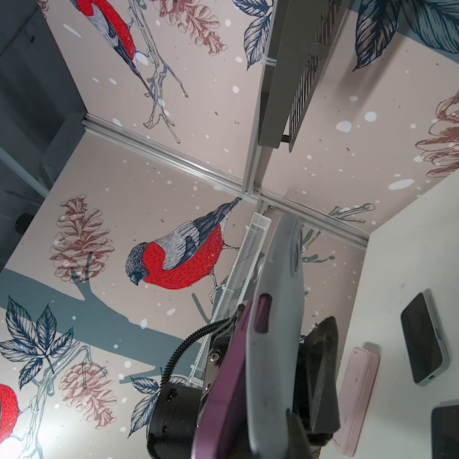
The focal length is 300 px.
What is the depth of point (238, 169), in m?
0.903
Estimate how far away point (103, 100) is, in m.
0.831
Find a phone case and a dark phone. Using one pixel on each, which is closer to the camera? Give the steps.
Phone case: at (362, 366), depth ≈ 64.4 cm
Dark phone: at (419, 327), depth ≈ 52.8 cm
Compare the depths: 52.8 < 64.4
Closer to the camera: dark phone
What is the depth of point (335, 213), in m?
0.940
